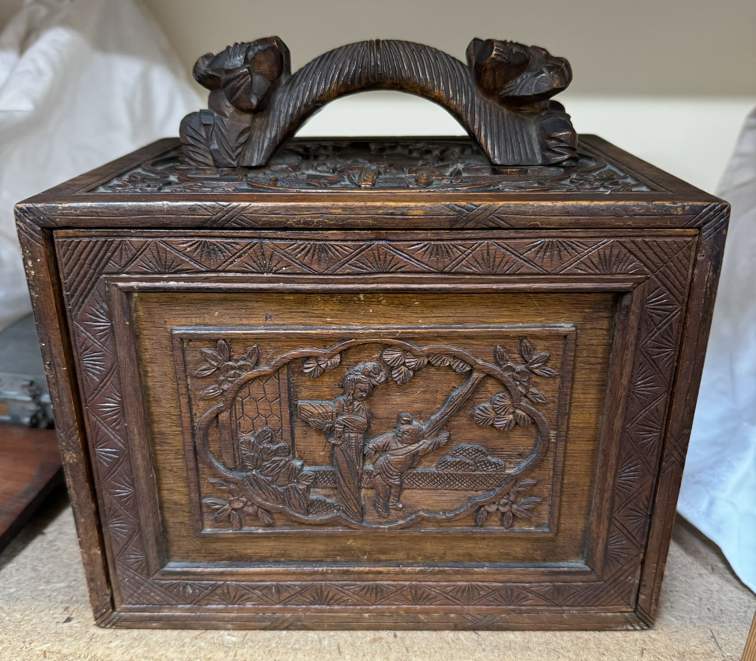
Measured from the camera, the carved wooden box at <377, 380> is 40 cm away.
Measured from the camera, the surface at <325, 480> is 41 cm away.
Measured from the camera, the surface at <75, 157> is 54 cm away.
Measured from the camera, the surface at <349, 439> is 40 cm away.
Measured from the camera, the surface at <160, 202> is 37 cm away.
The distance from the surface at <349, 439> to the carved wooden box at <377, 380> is 3 cm.
